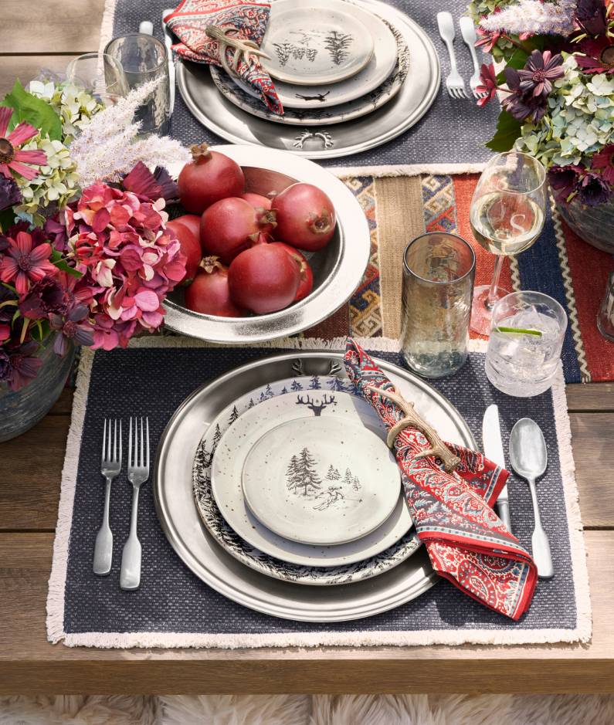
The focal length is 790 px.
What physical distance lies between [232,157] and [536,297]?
479mm

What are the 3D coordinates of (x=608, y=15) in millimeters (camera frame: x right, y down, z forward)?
(357, -412, 940)

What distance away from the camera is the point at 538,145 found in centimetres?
100

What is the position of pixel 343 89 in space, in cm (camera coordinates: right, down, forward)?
(6, -44, 129)

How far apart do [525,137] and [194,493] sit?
60 cm

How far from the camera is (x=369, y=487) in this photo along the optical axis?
0.91 meters

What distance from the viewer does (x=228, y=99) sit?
131 centimetres

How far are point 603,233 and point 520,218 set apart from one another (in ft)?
0.58

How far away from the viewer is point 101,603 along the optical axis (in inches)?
34.4

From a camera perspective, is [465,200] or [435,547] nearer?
[435,547]

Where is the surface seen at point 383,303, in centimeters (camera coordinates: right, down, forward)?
(11, -8, 113)

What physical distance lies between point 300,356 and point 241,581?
0.98 ft

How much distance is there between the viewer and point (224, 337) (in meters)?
0.98

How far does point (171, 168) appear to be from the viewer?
115cm

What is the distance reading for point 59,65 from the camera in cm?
142

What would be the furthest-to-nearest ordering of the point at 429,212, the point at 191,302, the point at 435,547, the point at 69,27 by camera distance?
1. the point at 69,27
2. the point at 429,212
3. the point at 191,302
4. the point at 435,547

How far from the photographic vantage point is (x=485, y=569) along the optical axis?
856 millimetres

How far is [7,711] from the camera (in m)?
1.15

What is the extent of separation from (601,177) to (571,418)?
0.30 meters

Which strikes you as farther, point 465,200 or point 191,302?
point 465,200

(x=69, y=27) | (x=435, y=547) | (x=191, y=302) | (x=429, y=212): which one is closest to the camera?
(x=435, y=547)

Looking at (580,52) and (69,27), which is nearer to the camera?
(580,52)

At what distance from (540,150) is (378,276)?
0.93ft
